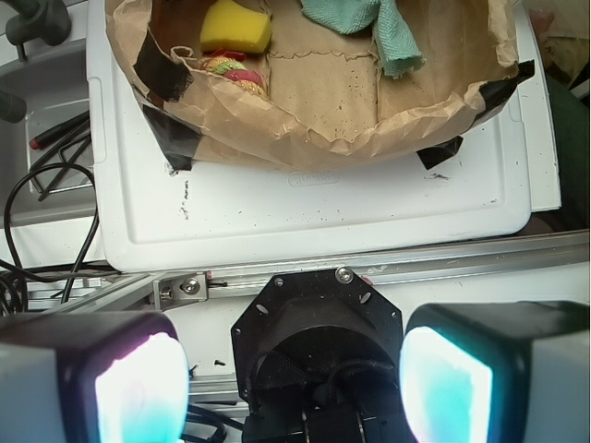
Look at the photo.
> Distance of the spot at column 286, row 242 from the lens in m?
0.285
> how far the spot at column 371, row 224 from the spot at column 135, row 216
(Unit: m)
0.223
> Distance of the spot at column 371, row 224 from the lens in m?
0.283
> Determine whether the spot at column 135, row 216 is located at a distance greater than 0.66 m from the camera. (Y/N)
N
> the spot at column 258, row 53 further than 0.4 m from cam
(Y/N)
N
